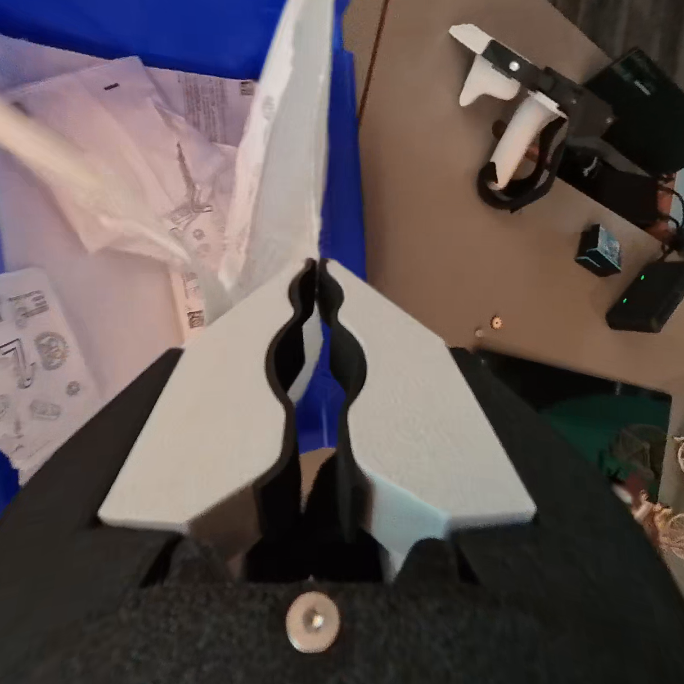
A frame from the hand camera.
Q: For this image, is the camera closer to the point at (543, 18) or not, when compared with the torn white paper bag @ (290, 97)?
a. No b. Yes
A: a
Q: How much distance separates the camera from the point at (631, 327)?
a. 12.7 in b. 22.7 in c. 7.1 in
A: b
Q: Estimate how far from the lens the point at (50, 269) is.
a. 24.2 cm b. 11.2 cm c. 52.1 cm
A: a
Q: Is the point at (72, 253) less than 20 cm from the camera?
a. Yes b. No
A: b
